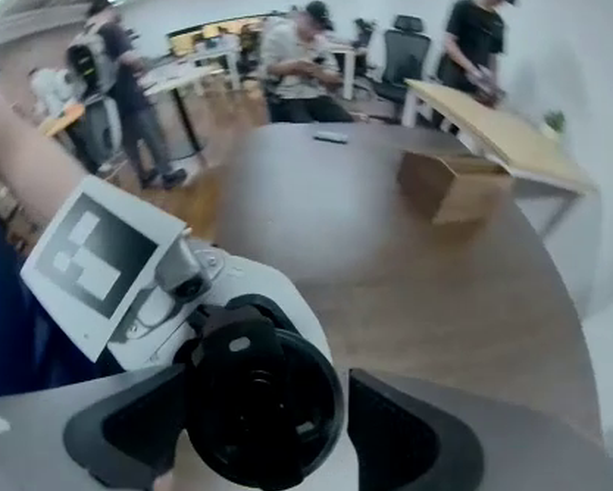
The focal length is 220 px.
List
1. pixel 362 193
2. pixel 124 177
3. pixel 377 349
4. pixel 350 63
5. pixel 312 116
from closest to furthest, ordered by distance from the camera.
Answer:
pixel 377 349 → pixel 362 193 → pixel 312 116 → pixel 124 177 → pixel 350 63

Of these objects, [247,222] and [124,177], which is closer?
[247,222]

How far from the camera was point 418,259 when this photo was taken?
0.39 metres

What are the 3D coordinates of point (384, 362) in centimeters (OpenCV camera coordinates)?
(11.1, 15.8, 27.7)

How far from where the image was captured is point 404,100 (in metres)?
1.69

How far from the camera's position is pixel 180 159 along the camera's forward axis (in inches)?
71.83

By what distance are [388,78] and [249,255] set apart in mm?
2503

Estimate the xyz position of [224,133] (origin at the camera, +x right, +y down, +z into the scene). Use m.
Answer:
(-0.852, -1.233, 2.148)

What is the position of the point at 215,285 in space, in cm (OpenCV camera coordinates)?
(-5.9, 2.6, 13.4)

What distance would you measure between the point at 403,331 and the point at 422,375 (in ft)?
0.23

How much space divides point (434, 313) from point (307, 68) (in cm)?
147.2

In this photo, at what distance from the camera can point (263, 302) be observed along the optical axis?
0.477 feet

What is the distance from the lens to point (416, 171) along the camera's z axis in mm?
456

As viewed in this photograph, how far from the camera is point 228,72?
133.23 inches

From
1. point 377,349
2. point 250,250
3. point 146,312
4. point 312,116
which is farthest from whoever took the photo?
point 312,116

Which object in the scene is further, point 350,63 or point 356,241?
point 350,63

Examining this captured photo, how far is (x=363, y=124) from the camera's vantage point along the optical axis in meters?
0.71

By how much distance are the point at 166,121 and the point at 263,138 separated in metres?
2.84

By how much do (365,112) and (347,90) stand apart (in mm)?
731

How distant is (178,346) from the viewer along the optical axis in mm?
112

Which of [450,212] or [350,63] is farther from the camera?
[350,63]

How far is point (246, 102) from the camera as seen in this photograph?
2.77 meters

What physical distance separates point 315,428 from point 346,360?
18.7cm
